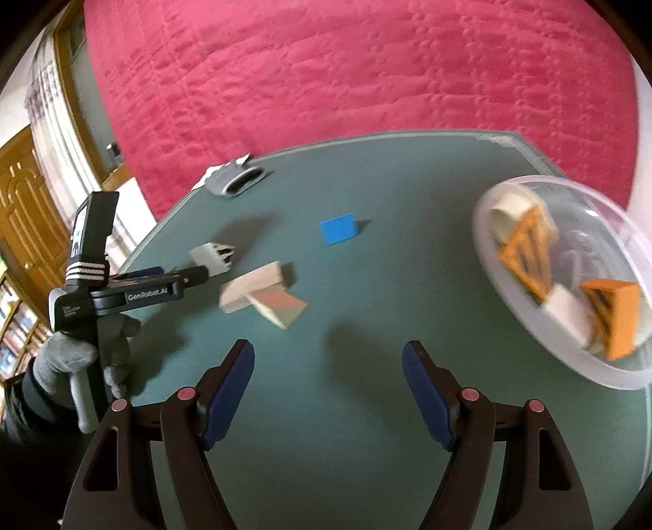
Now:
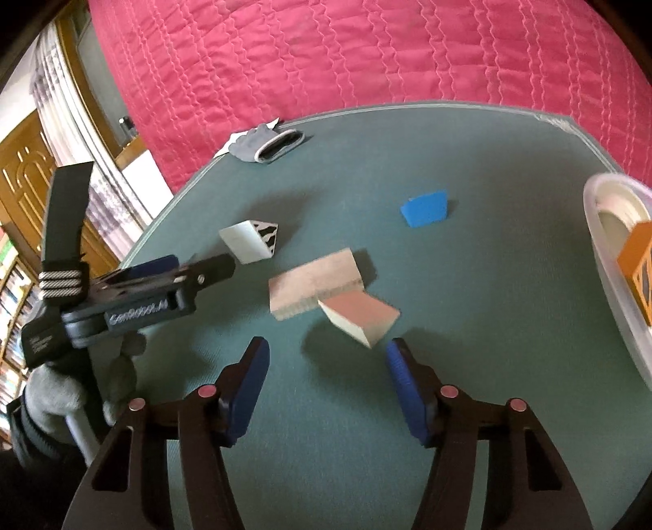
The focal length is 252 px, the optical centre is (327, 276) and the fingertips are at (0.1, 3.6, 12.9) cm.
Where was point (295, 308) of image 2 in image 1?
[238, 303]
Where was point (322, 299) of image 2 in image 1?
[254, 295]
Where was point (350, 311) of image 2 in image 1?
[272, 304]
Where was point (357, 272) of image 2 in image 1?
[280, 277]
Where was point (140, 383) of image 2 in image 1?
[132, 357]
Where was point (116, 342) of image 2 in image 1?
[119, 324]
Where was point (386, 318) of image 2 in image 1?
[296, 309]
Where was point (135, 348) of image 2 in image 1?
[131, 330]
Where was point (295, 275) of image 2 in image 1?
[239, 281]
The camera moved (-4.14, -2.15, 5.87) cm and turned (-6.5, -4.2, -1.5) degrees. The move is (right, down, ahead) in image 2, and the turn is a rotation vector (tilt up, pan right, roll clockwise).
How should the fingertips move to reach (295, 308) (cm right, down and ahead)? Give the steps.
Match in image 1: (238, 303)
Lens distortion: too large to triangulate
Depth by eye: about 15.3 cm
Right of the camera = (x - centre x) * depth / focal length = (295 - 327) * 15.3 / 252 = -1.9 cm
Down from the camera = (y - centre y) * depth / focal length = (308 - 276) * 15.3 / 252 = 1.9 cm
From the fingertips = (right, down, depth) - fingertips = (-1.9, 1.9, 15.3) - (0.1, 3.6, 12.9) = (-2.0, -1.7, 2.4) cm
Between the fingers? no
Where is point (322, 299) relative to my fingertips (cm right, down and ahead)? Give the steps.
Match in image 1: (254, 295)
Lens distortion: small
Without the rotation = (254, 295) rotated by (6.5, 4.2, 1.5) degrees = (274, 265)
Parallax in x = 274 - 322 = -48 px
Pixels from centre = 274 - 327 = -53 px
Depth = (focal length * move right - pixels from centre * move ahead) / parallax = (252 * (-4.14) - (-53) * 5.87) / (-48) = (-1043.28 - (-311.11)) / (-48) = -732.17 / (-48) = 15.3 cm
Right of the camera = (x - centre x) * depth / focal length = (322 - 327) * 15.3 / 252 = -0.3 cm
Down from the camera = (y - centre y) * depth / focal length = (299 - 276) * 15.3 / 252 = 1.4 cm
From the fingertips = (right, down, depth) - fingertips = (-0.3, 1.4, 15.3) - (0.1, 3.6, 12.9) = (-0.4, -2.2, 2.4) cm
Between the fingers? no
